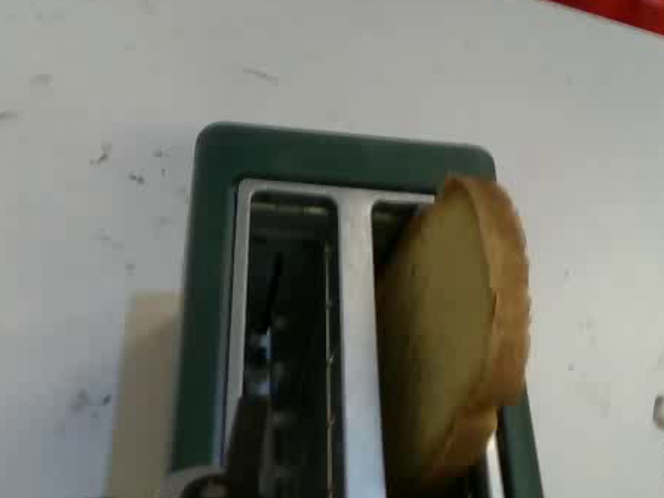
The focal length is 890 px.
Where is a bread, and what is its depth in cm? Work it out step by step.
Pixel: (460, 331)
Edge pixels: (447, 177), (460, 477)
Size in the image = √((460 − 447)² + (477 − 177)²) = 300 px
True size ≈ 10.5 cm
Distance = focal length × true size / size in the image = 890 × 10.5 / 300 = 31.1 cm
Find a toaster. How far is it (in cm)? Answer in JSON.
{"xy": [211, 353], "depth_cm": 31.2}
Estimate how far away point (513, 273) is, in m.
0.276
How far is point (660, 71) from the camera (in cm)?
64.8
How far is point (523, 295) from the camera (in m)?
0.274
